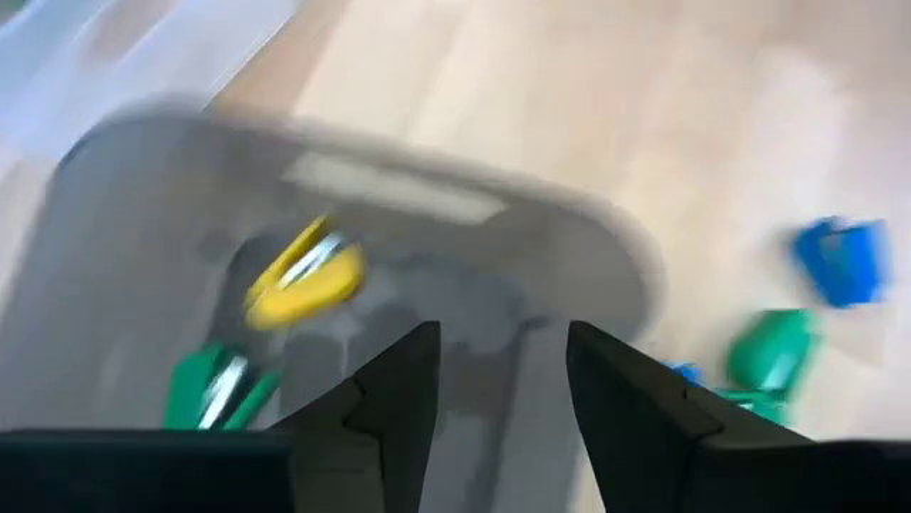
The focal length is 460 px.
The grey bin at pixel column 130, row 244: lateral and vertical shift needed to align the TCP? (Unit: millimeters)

Left: 137 millimetres, up: 2 millimetres.

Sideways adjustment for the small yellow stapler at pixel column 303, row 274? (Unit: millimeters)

Left: 69 millimetres.

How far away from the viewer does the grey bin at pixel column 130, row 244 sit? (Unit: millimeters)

176 millimetres.

